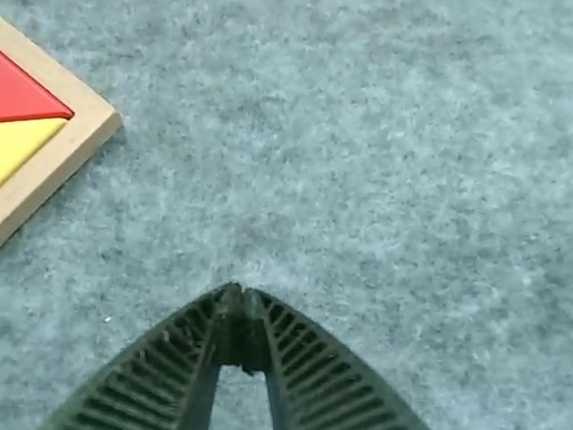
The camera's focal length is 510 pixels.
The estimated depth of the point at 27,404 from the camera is 142 mm.
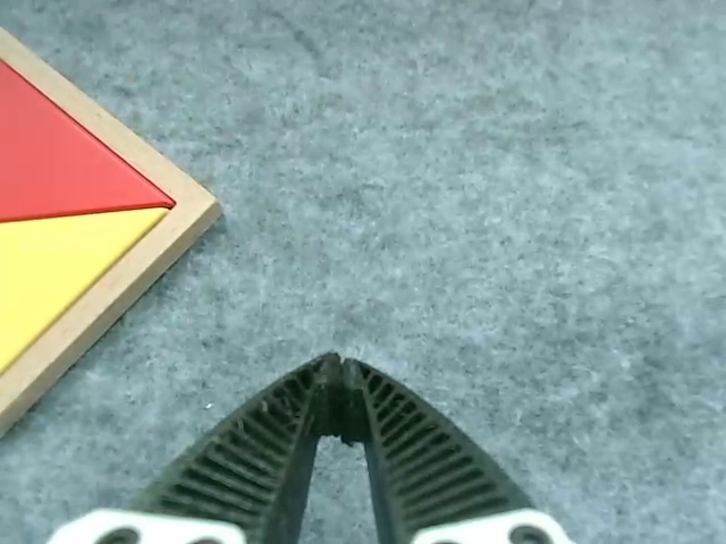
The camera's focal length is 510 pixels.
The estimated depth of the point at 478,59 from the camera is 190 mm.
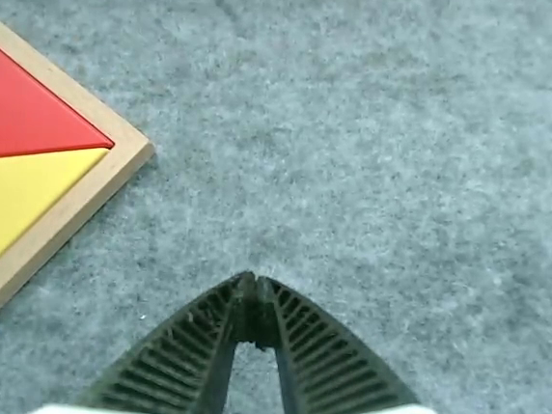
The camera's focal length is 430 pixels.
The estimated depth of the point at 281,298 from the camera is 112 mm.
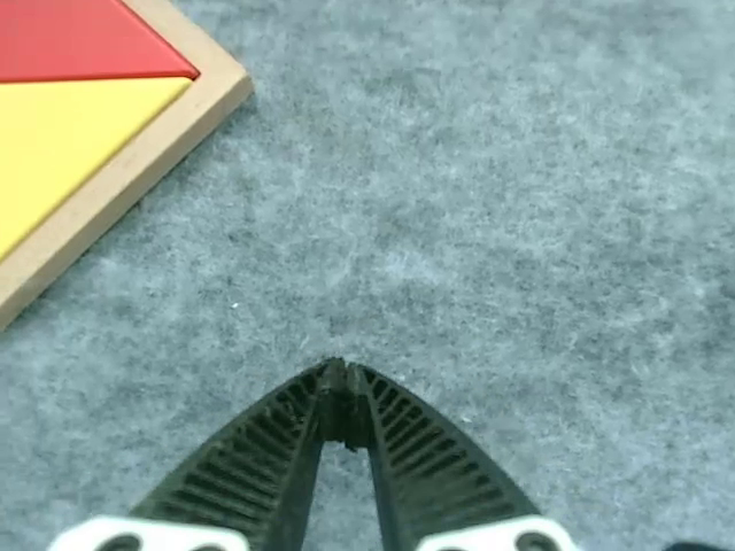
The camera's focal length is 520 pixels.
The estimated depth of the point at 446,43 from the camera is 153 mm.
